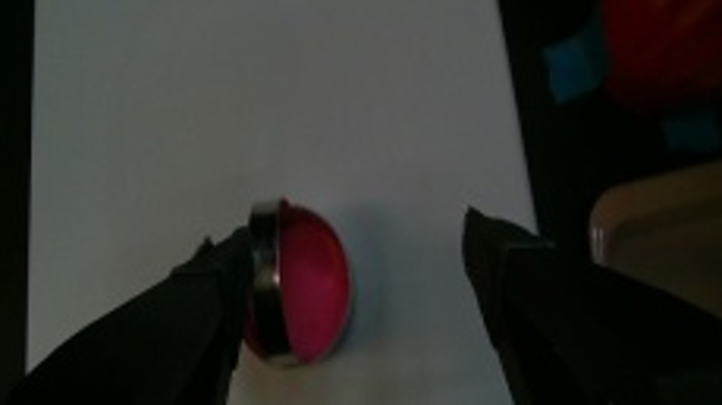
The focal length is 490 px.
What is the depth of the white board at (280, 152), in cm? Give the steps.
Actual size: about 27.7 cm
Endpoints: (32, 152), (522, 152)
Size in pixels = 522 - 32 = 490 px
Depth = focal length * actual size / size in pixels = 490 * 27.7 / 490 = 27.7 cm
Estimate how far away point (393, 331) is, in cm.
23.8
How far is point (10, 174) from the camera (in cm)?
29.2
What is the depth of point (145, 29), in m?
0.294
